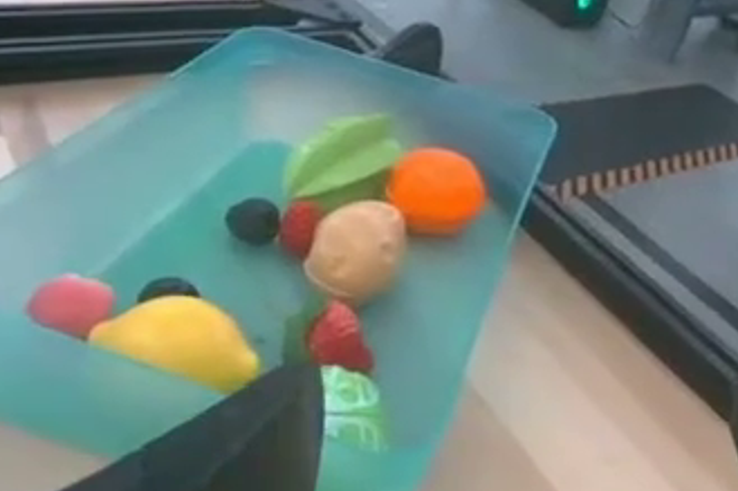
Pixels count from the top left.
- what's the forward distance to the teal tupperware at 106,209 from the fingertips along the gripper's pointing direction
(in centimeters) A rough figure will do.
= 22
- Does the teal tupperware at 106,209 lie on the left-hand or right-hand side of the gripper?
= left
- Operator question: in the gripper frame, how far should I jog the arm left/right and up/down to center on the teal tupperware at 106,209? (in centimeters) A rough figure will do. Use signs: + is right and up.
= [-17, -3]
